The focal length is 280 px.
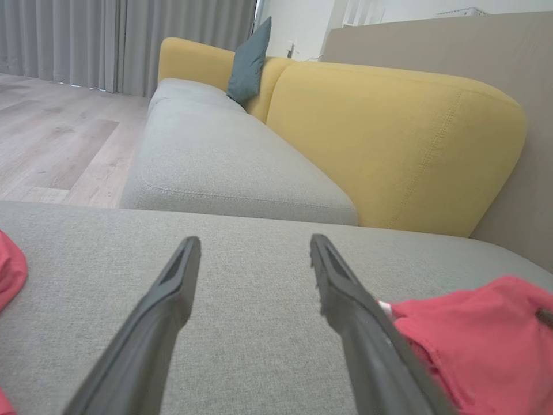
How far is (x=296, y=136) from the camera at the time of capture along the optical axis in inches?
48.00

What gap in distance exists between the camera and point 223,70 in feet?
8.354

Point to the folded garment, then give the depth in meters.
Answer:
[472,340], 0.232 meters

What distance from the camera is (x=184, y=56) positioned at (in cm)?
246.1

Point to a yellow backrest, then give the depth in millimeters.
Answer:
(391,138), 723 millimeters

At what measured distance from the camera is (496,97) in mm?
647

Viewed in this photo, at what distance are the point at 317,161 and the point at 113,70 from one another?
3.042m

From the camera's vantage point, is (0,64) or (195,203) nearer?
(195,203)

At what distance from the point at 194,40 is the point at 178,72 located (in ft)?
3.148

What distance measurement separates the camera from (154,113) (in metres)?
1.121

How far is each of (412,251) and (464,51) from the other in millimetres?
820

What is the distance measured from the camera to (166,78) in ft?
8.169

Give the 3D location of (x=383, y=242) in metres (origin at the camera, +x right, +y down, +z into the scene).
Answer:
(0.175, 0.059, 0.475)

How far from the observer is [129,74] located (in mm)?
3100

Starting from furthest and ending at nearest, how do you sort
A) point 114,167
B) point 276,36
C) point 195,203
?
point 276,36 > point 114,167 > point 195,203

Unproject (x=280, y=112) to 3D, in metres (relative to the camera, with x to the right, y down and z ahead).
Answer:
(0.020, -0.468, 1.420)

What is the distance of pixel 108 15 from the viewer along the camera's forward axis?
2776mm

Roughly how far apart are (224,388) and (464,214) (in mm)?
770

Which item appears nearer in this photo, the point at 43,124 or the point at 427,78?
the point at 427,78
